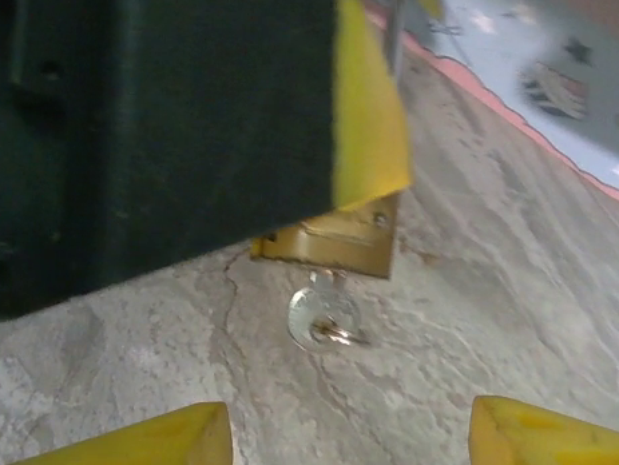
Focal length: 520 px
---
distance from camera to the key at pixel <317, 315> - 0.146 meters
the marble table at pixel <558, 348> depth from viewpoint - 0.129 meters
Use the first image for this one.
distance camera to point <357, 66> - 0.080 meters
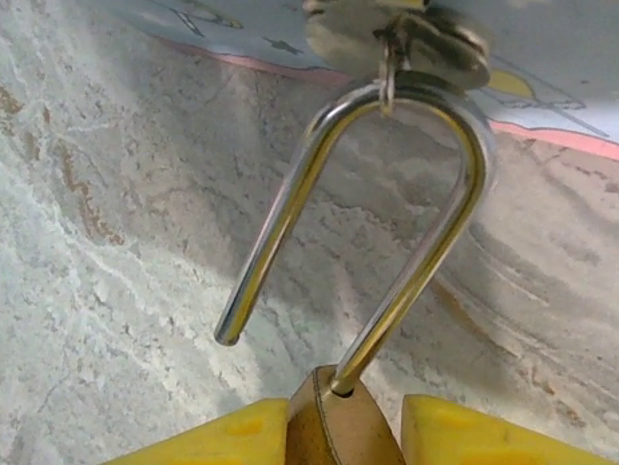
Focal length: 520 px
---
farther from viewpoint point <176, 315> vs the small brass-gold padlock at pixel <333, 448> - point <176, 315>
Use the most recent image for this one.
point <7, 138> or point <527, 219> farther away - point <7, 138>
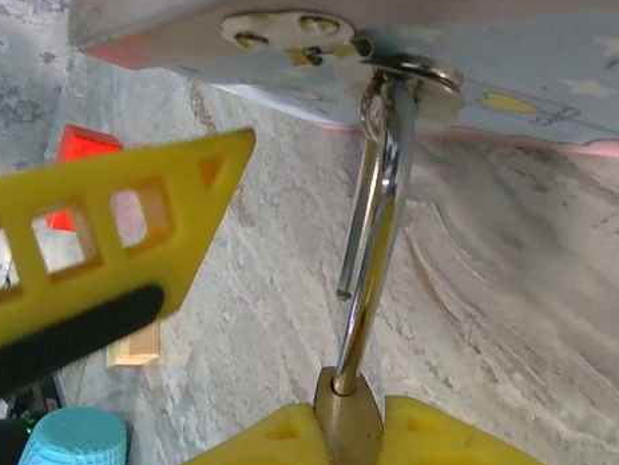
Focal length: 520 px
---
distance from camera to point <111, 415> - 0.246 meters
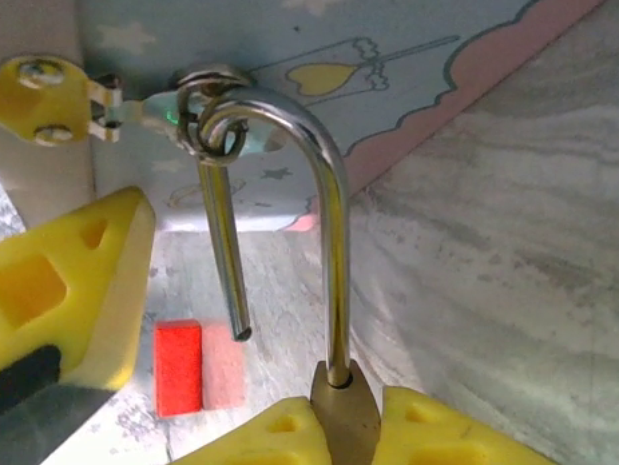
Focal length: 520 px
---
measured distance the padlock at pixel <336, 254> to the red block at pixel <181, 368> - 0.311 meters
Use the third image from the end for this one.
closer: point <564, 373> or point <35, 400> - point <564, 373>
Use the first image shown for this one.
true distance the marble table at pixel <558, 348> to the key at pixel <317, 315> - 0.064 meters
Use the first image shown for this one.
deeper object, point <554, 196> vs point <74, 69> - point <554, 196>
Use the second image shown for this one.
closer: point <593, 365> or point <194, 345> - point <593, 365>
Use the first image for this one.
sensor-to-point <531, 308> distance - 0.133 meters
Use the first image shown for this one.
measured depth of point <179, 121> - 0.065 meters
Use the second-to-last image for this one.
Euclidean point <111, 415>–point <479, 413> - 0.194 meters
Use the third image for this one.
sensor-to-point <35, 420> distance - 0.329 meters
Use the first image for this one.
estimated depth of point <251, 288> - 0.153 meters
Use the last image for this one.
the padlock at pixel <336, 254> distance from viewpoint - 0.077 meters
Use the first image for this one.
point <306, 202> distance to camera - 0.074 meters
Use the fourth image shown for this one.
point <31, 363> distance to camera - 0.081 meters
